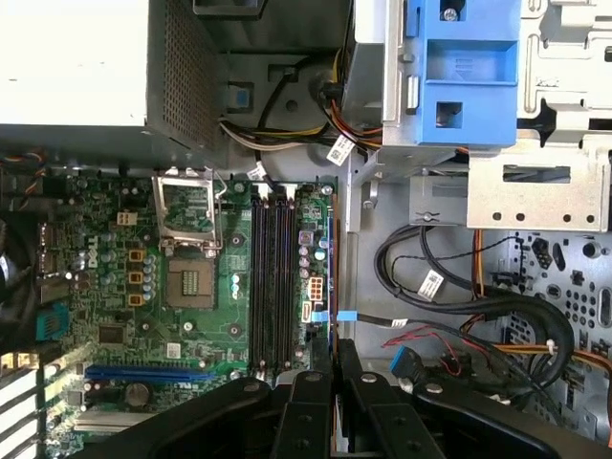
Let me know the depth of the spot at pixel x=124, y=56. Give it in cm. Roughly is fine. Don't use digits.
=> Seventeen centimetres.
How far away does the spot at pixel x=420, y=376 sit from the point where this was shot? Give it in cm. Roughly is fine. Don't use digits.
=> Twenty-six centimetres.
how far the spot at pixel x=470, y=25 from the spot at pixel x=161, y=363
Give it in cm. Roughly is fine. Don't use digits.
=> Thirty-two centimetres.
